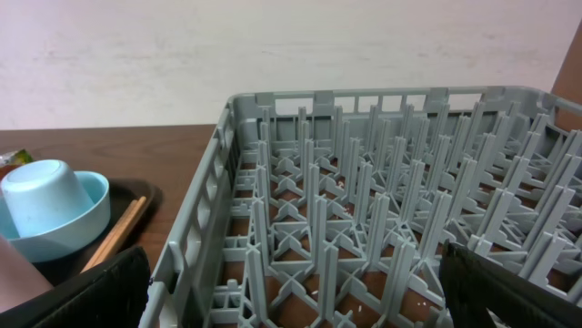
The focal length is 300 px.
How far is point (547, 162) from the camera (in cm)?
42.1
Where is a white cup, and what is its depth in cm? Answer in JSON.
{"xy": [47, 199], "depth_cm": 28.4}
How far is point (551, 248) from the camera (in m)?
0.211
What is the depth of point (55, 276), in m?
0.292
